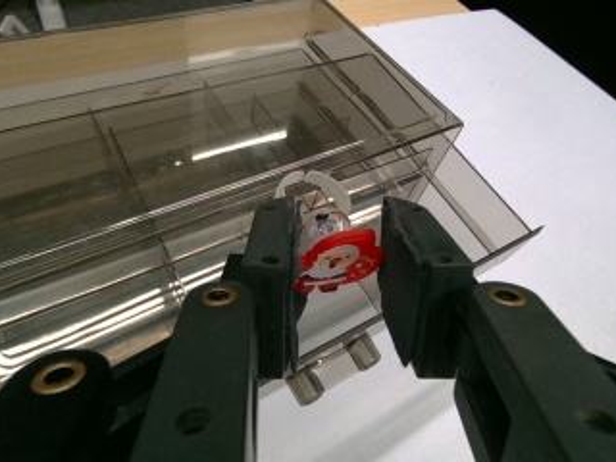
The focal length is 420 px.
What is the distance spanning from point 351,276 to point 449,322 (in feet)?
0.082

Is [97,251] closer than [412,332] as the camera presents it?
No

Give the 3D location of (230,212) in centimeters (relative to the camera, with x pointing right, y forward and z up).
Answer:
(-3.1, 16.8, 0.7)

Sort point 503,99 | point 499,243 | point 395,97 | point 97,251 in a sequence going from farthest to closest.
1. point 503,99
2. point 395,97
3. point 499,243
4. point 97,251

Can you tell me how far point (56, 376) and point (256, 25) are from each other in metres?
0.235

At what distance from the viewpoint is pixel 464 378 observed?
79mm

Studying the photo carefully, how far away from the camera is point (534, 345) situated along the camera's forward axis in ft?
0.203

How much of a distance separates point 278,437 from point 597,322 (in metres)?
0.228

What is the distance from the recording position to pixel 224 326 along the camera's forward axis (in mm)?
67

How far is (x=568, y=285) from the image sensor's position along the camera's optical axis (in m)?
0.295

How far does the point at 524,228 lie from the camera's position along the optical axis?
185 millimetres

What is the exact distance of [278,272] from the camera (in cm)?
8.0

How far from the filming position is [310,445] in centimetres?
20.9

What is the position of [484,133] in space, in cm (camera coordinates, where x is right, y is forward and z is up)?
(15.9, 37.6, 8.8)

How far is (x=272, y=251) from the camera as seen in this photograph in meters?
0.085

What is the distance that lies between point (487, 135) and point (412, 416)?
0.262 metres

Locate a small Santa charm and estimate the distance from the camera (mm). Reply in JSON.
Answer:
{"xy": [337, 260], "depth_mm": 95}

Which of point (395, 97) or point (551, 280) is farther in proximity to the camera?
point (551, 280)
